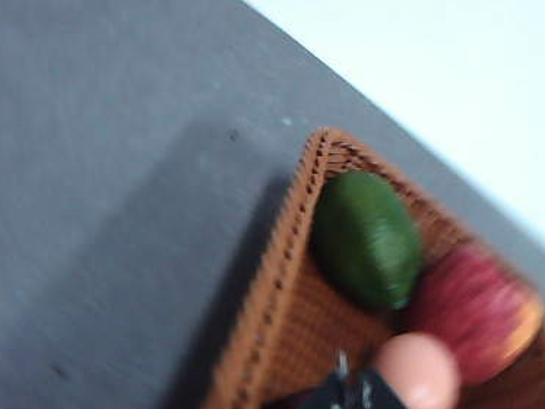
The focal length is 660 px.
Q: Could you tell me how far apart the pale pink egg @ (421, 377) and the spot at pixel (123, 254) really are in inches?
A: 6
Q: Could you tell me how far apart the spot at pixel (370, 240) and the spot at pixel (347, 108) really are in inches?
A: 13
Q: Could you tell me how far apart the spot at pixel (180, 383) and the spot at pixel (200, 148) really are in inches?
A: 7
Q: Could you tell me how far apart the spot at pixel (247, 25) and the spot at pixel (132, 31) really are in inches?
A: 7
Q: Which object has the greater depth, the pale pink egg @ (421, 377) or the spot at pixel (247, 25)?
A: spot at pixel (247, 25)
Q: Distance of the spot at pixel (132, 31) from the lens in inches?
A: 20
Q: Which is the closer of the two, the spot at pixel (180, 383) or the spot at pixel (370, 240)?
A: spot at pixel (180, 383)
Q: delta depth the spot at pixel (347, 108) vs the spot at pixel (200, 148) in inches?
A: 9
